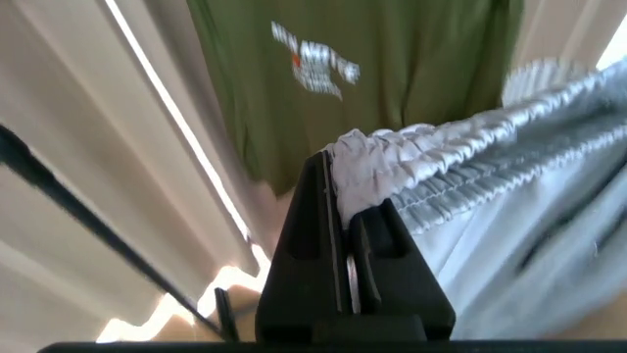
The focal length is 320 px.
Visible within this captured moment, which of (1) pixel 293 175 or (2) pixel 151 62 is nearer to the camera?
(2) pixel 151 62

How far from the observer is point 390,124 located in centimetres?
40.2

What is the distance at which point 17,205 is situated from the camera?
58.2 centimetres

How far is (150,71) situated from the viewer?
492 mm

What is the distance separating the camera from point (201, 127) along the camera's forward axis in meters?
0.58

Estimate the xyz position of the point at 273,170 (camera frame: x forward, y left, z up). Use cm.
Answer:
(61.3, 6.5, 0.9)

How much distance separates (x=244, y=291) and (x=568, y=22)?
120.2cm

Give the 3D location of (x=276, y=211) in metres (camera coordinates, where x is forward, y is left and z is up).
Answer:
(0.878, 0.086, -0.098)

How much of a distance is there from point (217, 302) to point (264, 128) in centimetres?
67.8

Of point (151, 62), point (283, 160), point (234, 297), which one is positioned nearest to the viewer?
point (151, 62)

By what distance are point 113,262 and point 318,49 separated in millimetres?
732

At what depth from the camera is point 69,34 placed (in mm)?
451

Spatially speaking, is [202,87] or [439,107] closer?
[439,107]

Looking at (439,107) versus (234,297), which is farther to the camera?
(234,297)

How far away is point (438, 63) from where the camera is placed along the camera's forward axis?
1.012ft

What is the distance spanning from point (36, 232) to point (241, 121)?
0.46 metres

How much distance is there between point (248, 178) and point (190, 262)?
347mm

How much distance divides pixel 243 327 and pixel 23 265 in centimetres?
54.7

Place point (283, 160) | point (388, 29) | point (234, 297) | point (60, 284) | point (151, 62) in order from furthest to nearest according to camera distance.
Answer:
point (234, 297)
point (60, 284)
point (283, 160)
point (151, 62)
point (388, 29)

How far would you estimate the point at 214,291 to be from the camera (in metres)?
1.01

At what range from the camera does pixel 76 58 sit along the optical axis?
0.48m

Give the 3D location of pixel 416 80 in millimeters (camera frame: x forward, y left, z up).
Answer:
(332, -112, 97)

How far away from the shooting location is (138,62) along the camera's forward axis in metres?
0.48
